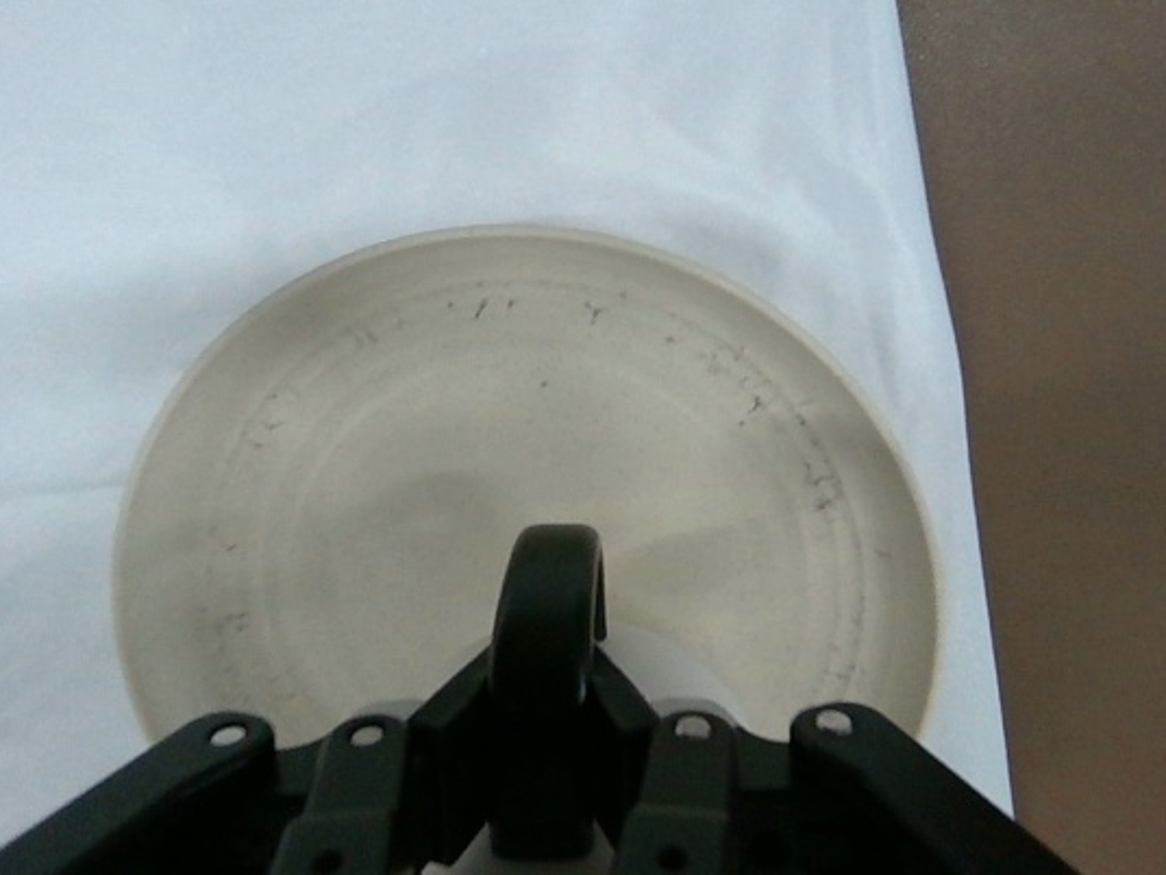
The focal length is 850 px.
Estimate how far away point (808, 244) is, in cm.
23.2
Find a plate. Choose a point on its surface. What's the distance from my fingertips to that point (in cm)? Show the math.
Where the fingertips would meet: pixel (548, 662), depth: about 16.4 cm
Plate: pixel (451, 390), depth: about 23.9 cm
Ahead = object depth - fingertip depth = 23.9 - 16.4 = 7.5 cm
Right of the fingertips: about -3.2 cm
Down from the fingertips: about -5.0 cm
Straight-line distance = sqrt(ahead^2 + right^2 + down^2) = sqrt(7.5^2 + (-3.2)^2 + (-5.0)^2) = 9.6 cm
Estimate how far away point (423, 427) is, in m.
0.24
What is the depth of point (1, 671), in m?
0.27
